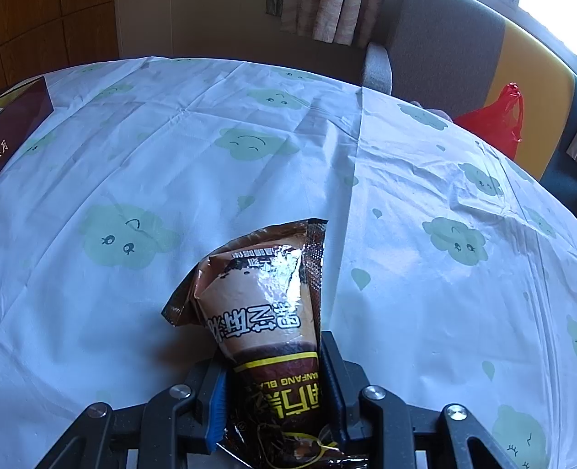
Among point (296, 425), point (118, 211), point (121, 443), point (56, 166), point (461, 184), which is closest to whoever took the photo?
point (121, 443)

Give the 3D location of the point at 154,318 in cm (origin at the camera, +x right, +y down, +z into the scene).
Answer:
(-6.2, 3.8, 11.5)

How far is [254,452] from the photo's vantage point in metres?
0.075

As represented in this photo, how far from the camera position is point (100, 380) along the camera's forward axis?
0.293ft

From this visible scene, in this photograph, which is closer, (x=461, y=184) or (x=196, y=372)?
(x=196, y=372)

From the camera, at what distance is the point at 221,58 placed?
3.940ft

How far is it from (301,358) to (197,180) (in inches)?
5.40

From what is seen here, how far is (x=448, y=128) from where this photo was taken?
1.049 ft

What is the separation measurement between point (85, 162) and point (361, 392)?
24.0 cm

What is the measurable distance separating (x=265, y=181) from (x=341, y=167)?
0.205 feet

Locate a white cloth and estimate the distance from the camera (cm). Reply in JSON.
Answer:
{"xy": [442, 200], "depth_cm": 21.2}

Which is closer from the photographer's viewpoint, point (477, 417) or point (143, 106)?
point (477, 417)

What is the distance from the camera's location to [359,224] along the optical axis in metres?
0.173

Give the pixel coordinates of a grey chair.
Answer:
[442,36]

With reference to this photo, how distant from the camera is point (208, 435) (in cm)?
5.8

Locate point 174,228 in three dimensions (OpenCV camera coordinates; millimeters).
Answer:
(-65, -4, 151)

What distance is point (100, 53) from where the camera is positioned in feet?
3.625

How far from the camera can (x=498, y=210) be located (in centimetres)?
22.3

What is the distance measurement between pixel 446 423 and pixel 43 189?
27.1cm
